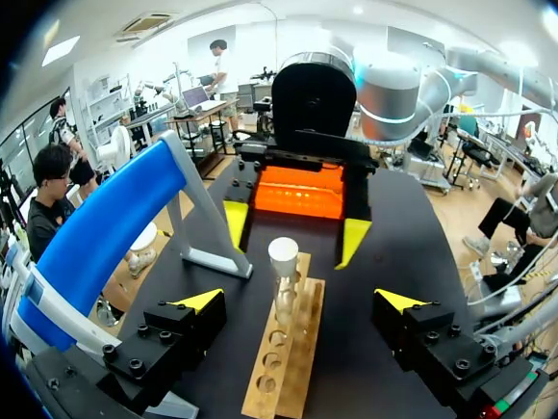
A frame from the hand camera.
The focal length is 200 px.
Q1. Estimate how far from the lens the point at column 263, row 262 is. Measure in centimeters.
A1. Its depth is about 39.5 cm.

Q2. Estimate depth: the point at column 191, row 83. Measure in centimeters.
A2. 241.4 cm or so.

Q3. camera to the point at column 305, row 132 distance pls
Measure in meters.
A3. Looks like 0.172 m.

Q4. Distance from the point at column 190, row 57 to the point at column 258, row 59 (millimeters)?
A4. Straight line: 2097 mm.

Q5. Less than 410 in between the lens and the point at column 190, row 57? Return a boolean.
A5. True

